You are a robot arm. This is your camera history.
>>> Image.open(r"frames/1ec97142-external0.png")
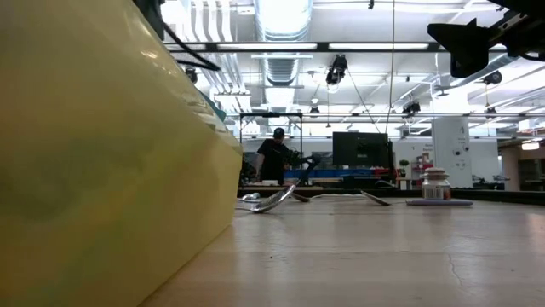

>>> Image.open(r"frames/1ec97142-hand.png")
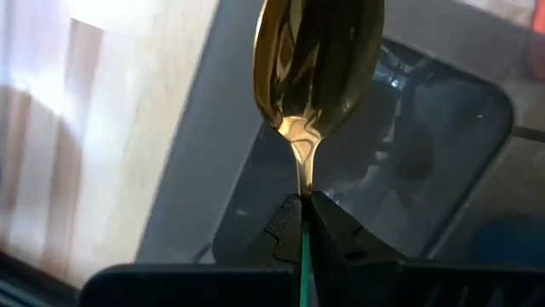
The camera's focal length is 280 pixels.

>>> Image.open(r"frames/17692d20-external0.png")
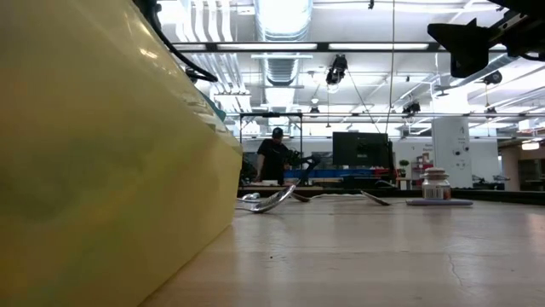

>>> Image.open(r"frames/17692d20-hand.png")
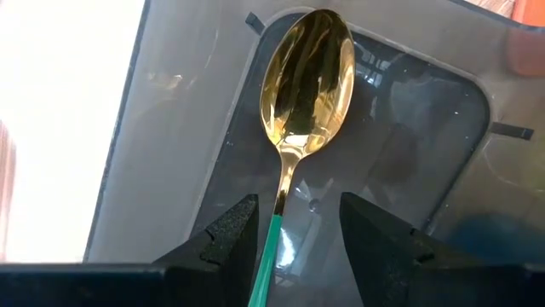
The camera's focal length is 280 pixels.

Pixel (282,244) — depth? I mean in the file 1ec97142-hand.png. Somewhere near 6.6 centimetres.
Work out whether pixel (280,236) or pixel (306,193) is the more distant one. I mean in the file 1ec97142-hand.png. Farther: pixel (306,193)
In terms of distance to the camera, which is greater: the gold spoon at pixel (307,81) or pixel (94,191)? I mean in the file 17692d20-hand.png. Pixel (94,191) is the farther one.
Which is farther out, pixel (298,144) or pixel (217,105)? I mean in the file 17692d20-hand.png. Pixel (217,105) is farther.
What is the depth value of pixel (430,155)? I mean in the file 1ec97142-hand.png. Maybe 15.2 centimetres.
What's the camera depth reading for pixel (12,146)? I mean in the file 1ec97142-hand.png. It's 21.0 centimetres away.
